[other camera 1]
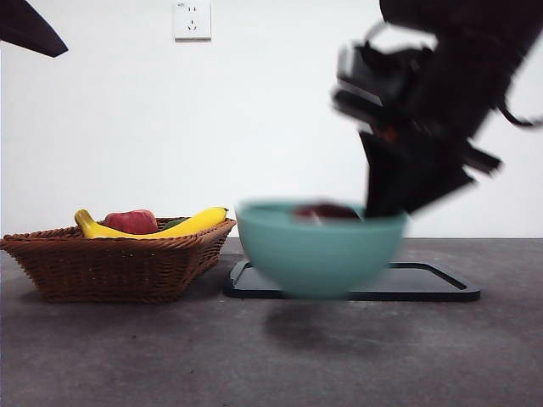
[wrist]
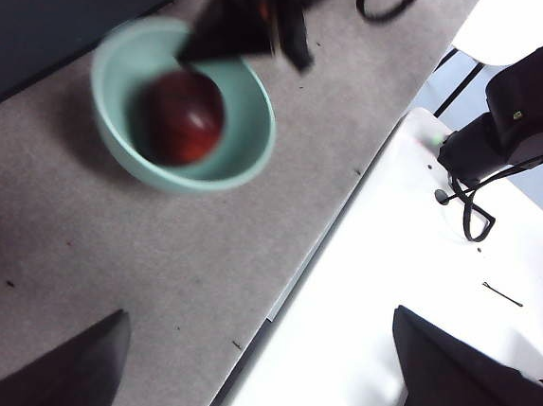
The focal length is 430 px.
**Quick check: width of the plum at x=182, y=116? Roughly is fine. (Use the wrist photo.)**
roughly 6 centimeters

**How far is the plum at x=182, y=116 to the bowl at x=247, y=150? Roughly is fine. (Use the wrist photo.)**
roughly 6 centimeters

